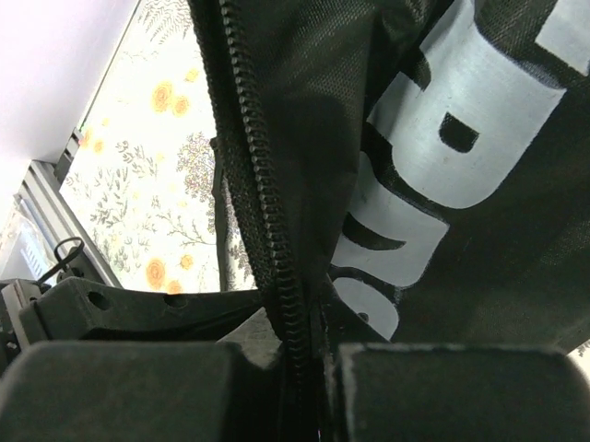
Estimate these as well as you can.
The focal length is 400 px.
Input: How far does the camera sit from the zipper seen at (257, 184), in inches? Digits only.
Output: 3.3
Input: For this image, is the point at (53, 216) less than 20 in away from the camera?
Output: No
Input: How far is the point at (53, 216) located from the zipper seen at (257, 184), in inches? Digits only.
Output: 25.7
